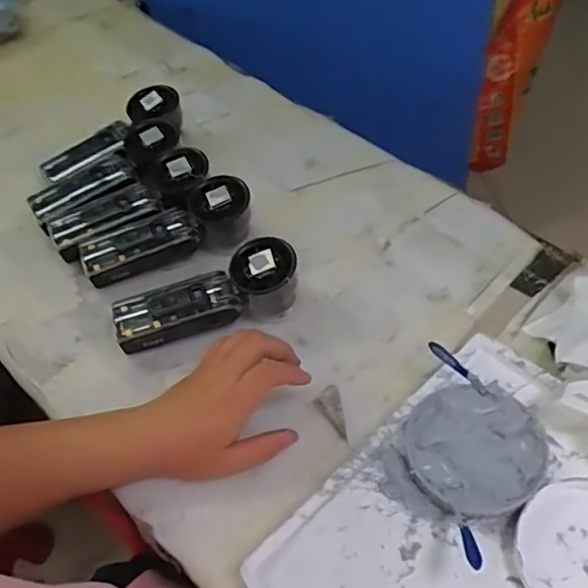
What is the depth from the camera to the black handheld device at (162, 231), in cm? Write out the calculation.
Edges: (88, 278), (251, 196)
Real size parallel to the image plane: about 17.6 cm
Size in the image = sqrt((251 - 88)^2 + (278 - 196)^2) = 182 px
Focal length: about 620 px
Distance from the camera = focal length * real size / size in the image = 620 * 17.6 / 182 = 60.0 cm
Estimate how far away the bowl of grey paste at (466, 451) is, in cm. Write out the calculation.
Edges: (402, 451), (548, 451)
Real size parallel to the image plane: about 10.7 cm
Size in the image = 548 - 402 = 146 px
Distance from the camera = focal length * real size / size in the image = 620 * 10.7 / 146 = 45.4 cm
